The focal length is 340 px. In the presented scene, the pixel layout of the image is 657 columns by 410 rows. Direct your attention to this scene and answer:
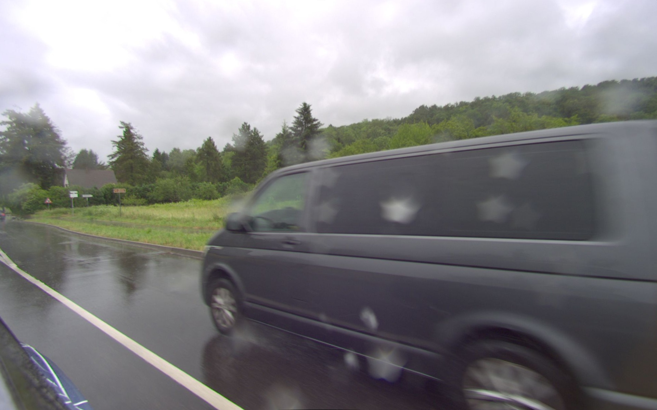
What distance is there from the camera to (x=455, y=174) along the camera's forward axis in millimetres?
48594

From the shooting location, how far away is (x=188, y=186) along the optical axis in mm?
70183

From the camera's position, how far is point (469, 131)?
180 feet

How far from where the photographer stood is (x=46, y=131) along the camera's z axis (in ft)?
240

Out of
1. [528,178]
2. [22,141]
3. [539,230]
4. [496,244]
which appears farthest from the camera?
[22,141]

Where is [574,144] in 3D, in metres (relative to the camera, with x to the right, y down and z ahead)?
(32.43, -7.53, 44.05)

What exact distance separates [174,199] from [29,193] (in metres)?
22.7

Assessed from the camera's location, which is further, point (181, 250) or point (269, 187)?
point (269, 187)

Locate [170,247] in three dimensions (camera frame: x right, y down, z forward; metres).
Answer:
(-5.09, 1.42, 11.40)

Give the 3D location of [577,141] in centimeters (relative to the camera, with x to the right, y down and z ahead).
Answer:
(3706, -889, 4982)

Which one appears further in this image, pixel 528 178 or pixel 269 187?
pixel 269 187

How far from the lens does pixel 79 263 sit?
8.64m

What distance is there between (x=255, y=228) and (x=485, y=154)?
1917 inches

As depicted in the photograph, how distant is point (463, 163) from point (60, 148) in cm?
8083

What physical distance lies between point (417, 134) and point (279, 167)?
90.3 feet

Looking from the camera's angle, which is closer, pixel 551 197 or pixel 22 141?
pixel 551 197

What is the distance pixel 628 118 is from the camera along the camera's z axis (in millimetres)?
1791

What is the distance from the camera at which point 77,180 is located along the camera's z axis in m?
67.6

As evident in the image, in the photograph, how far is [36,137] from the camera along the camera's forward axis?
70.0m

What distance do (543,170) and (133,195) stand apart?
66917 mm

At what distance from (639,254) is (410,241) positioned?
9.37 meters

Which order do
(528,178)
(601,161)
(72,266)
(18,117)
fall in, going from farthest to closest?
1. (18,117)
2. (601,161)
3. (528,178)
4. (72,266)

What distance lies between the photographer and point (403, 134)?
67708 mm
